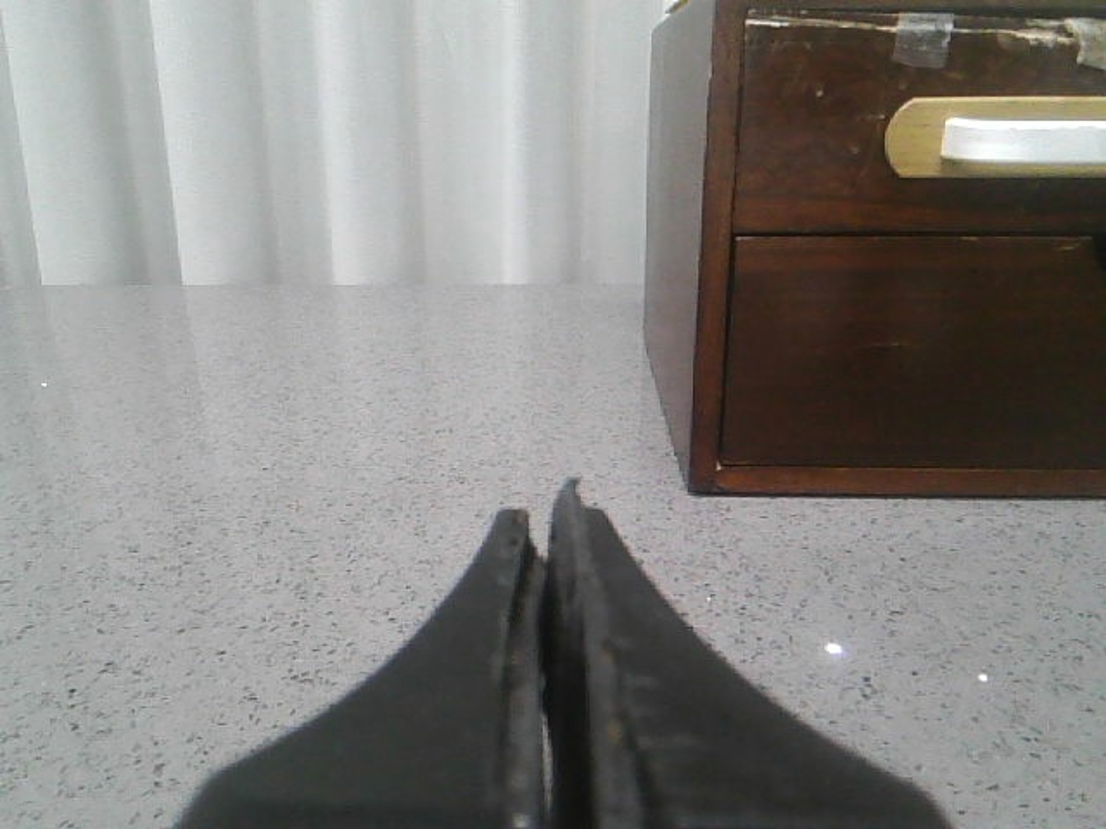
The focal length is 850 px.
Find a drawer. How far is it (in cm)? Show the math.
Position in the image: (927, 353)
Opposite edges: (912, 239), (912, 467)
Apparent size = 467 - 239 = 228 px
True size ≈ 9.8 cm
Depth = focal length × true size / apparent size = 850 × 9.8 / 228 = 36.5 cm
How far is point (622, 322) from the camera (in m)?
0.661
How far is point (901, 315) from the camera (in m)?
0.344
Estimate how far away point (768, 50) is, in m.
0.315
